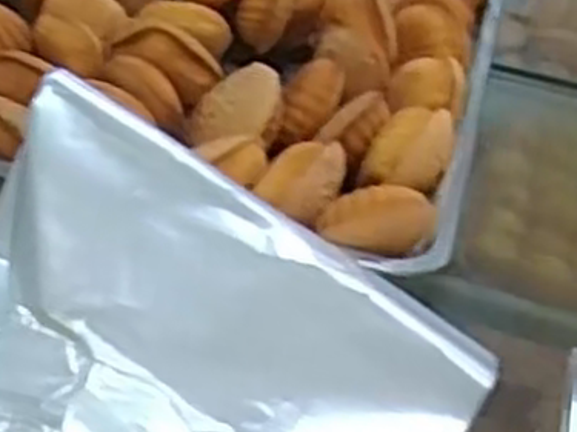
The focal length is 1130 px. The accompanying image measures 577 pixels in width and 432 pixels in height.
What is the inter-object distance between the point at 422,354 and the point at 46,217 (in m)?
0.220

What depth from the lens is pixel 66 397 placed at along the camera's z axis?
0.593m

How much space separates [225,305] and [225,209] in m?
0.053

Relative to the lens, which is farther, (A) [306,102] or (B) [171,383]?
(A) [306,102]

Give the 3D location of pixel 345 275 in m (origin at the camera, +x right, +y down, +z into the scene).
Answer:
(0.031, 0.032, 0.617)

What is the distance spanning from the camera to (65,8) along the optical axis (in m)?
0.828

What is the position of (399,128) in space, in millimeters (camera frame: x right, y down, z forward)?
(72, -57, 740)

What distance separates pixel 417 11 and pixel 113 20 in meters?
0.235

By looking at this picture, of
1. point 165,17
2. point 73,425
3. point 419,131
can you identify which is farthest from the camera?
point 165,17

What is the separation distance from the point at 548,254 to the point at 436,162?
481 mm

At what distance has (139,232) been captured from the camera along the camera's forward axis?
2.052 feet

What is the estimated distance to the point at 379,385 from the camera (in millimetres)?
600

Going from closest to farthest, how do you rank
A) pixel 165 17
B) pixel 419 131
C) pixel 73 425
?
pixel 73 425
pixel 419 131
pixel 165 17

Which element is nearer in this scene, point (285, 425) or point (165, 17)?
point (285, 425)

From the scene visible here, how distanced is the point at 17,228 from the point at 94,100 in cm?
8.6

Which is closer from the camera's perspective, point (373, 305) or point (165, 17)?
point (373, 305)

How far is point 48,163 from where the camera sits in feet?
2.091

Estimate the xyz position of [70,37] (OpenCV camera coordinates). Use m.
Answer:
(-0.153, -0.125, 0.777)

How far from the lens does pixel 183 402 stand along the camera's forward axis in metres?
0.601

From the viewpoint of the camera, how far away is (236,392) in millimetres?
606

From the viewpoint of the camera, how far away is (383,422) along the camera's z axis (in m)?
0.598

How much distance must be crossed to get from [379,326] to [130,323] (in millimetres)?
134

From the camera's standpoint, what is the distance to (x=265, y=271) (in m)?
0.615
